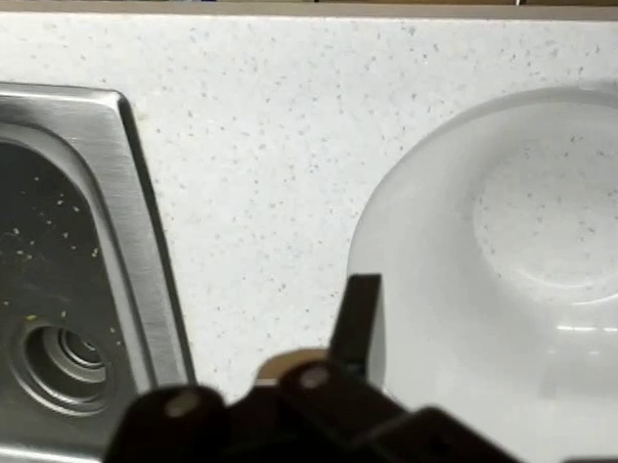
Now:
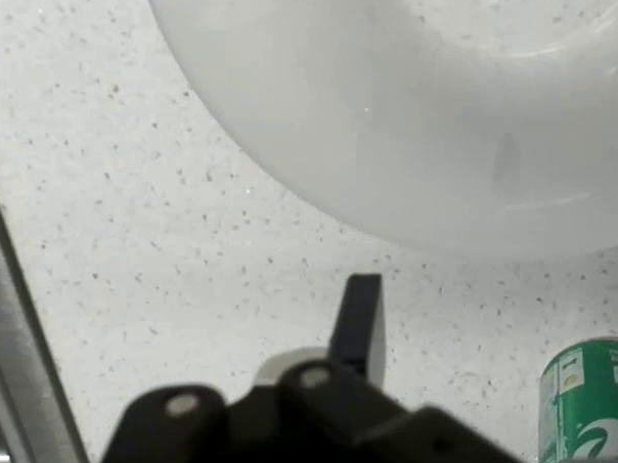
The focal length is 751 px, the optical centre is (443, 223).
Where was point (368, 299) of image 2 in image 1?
on the gripper
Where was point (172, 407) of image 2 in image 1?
on the gripper
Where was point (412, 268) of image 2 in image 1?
hidden
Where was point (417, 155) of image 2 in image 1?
[489, 386]
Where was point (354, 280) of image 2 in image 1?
on the gripper
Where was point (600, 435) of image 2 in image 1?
out of view
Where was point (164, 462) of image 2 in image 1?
on the gripper
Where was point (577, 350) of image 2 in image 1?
out of view
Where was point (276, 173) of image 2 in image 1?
hidden
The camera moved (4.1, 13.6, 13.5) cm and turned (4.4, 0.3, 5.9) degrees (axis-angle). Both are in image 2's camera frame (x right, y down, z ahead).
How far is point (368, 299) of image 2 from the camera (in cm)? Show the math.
Same point in image 1: it moves with the camera, so can't triangulate
Depth by eye ~ 14.4 cm
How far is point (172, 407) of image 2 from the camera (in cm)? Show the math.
Same point in image 1: it moves with the camera, so can't triangulate
Depth by eye ~ 10.7 cm
